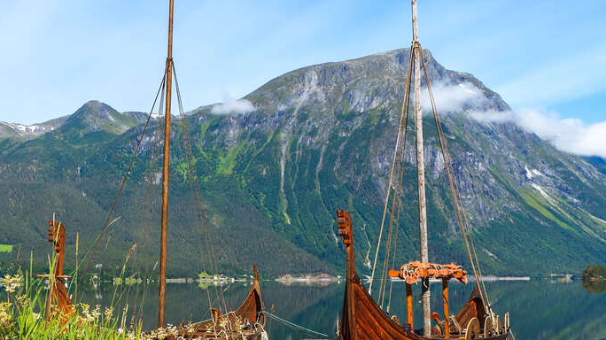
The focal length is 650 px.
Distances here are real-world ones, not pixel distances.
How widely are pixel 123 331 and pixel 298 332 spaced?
1594 inches

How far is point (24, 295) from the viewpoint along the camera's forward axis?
6575mm

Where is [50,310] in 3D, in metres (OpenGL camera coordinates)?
(-2.95, -1.65, -7.15)

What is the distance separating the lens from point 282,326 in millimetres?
53209

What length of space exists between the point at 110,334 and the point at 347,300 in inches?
536

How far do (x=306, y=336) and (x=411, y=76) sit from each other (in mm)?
24329

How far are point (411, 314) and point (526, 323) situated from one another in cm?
3827

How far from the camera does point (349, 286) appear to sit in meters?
19.8

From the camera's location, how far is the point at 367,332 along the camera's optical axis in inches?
793

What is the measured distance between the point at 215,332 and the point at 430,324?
7.71 meters

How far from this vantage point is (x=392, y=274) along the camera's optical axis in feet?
71.8

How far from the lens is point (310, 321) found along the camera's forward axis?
2263 inches

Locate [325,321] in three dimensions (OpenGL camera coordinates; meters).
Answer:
(1.86, -13.45, -56.90)

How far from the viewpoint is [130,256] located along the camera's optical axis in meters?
8.28

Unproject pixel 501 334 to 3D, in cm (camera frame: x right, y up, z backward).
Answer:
(789, -672, -2721)

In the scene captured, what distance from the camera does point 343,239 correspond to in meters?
18.5

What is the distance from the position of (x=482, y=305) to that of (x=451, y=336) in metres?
3.84

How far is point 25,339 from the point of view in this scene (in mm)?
5992
